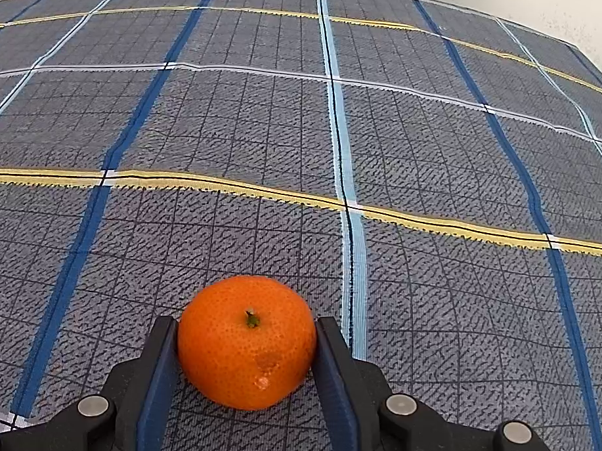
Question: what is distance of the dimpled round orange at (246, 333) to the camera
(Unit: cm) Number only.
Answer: 9.8

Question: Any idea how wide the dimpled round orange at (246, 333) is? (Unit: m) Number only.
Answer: 0.036

